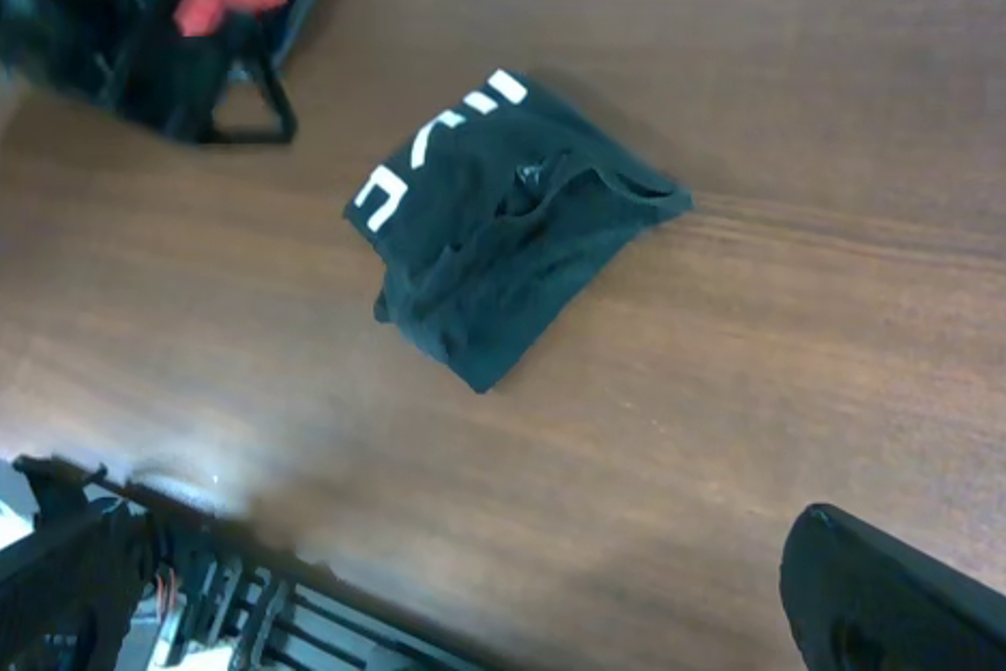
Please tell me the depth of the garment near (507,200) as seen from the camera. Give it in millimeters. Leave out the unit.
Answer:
520
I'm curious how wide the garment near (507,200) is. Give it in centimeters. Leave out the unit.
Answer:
22.0
